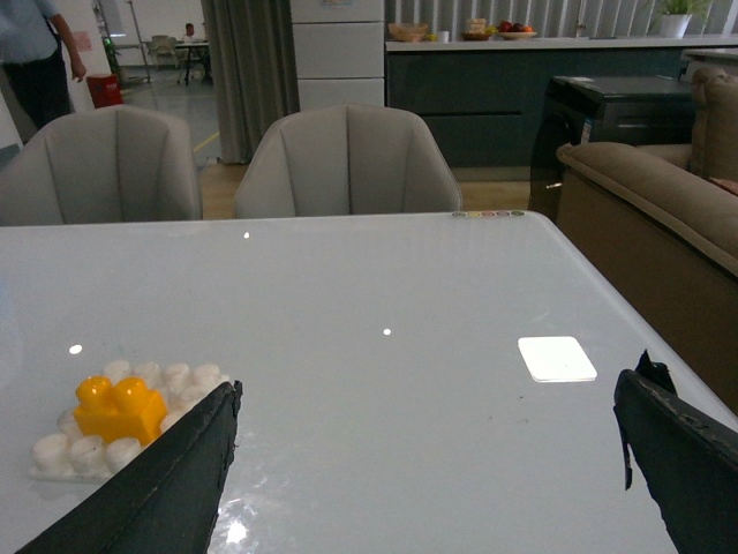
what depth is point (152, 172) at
About 1.02 m.
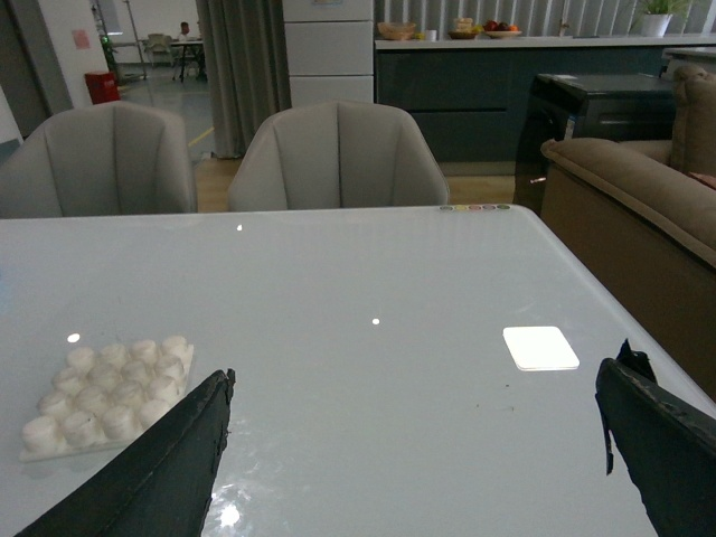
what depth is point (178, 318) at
About 0.58 m.
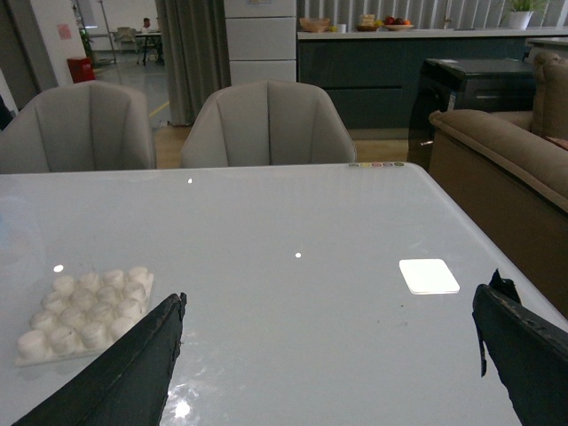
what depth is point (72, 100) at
About 1.04 m.
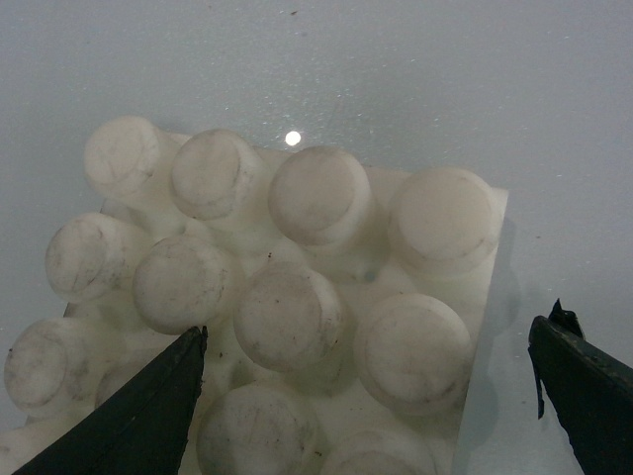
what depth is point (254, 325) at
About 0.10 m.
